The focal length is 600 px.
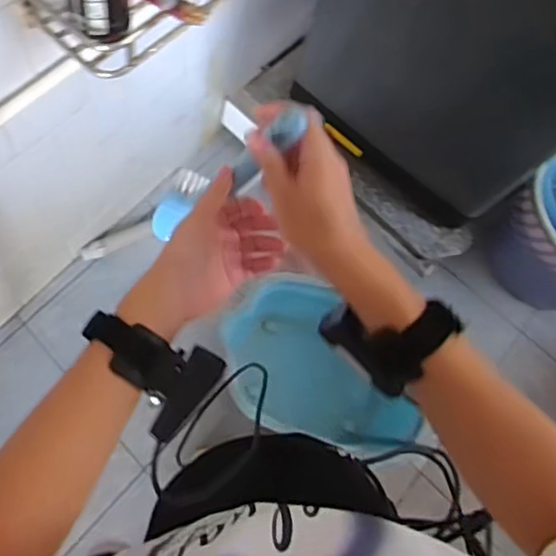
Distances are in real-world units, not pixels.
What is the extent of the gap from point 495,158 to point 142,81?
651 mm

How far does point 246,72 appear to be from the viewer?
4.768 feet

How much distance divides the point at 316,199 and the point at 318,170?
20mm

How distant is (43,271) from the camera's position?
51.71 inches

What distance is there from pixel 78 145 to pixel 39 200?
14.2 cm

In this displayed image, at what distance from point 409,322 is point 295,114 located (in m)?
0.150

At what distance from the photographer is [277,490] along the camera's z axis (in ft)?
2.254

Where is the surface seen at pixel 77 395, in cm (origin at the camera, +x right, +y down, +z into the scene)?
(-13.8, 7.5, 41.7)

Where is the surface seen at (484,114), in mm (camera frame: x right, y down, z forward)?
(349, -293, 1061)

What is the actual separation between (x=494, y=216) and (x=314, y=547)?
1315mm

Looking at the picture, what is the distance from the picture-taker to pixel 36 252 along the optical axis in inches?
48.64

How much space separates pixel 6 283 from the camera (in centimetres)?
119.8

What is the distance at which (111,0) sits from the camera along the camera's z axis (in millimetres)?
549

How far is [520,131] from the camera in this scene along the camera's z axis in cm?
105.0

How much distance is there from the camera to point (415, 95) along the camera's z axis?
1116 millimetres

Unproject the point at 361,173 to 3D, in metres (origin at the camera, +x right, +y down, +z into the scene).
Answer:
(0.180, -0.249, 1.376)

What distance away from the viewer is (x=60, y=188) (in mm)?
1108
